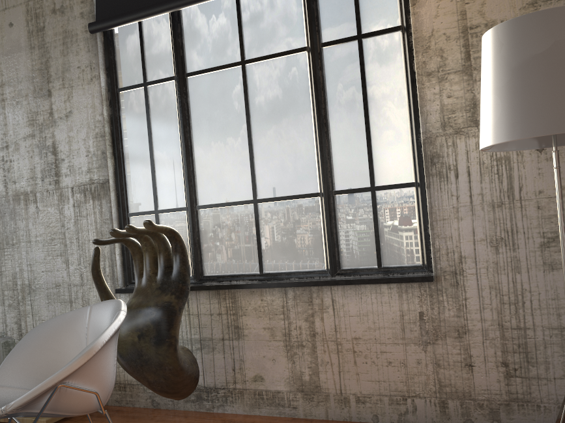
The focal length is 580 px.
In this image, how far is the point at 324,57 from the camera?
4.08 m

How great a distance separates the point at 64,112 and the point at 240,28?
1712 millimetres

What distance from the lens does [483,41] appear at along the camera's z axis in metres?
2.94

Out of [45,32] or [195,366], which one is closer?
[195,366]

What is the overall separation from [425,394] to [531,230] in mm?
1225

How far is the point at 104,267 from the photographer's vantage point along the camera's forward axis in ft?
15.5

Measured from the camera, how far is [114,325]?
287 centimetres

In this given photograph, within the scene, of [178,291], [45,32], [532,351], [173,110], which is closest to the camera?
[532,351]

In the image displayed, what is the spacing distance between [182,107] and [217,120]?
12.3 inches

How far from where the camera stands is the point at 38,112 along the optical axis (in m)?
4.98

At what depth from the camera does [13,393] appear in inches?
121

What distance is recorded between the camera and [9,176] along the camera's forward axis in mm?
5128

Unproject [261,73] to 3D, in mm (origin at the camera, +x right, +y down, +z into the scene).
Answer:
(-154, -1012, 4266)

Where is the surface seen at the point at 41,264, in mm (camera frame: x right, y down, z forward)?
(-2119, 466, 4998)

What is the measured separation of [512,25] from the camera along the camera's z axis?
273 centimetres

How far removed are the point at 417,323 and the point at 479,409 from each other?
0.63 metres

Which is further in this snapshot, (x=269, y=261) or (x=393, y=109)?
(x=269, y=261)

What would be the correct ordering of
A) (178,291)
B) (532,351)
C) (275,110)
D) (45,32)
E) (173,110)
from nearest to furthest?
(532,351) < (178,291) < (275,110) < (173,110) < (45,32)

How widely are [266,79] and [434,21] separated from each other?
1226 millimetres

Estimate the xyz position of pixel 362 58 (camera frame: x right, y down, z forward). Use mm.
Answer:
(542, -1035, 3964)

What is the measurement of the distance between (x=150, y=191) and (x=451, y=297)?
2.46 metres

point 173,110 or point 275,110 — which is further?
point 173,110

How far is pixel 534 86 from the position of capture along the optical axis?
8.67 feet
